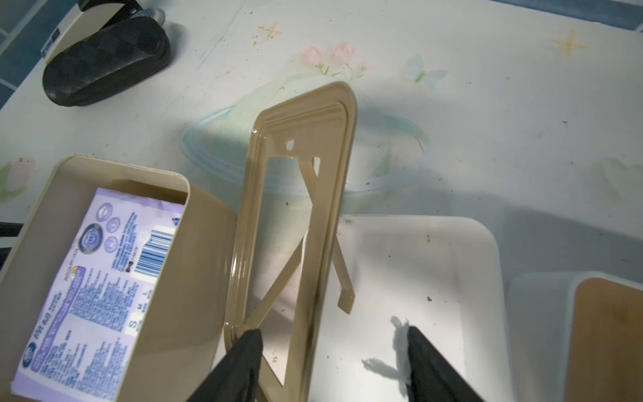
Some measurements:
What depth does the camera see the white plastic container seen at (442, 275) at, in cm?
19.7 centimetres
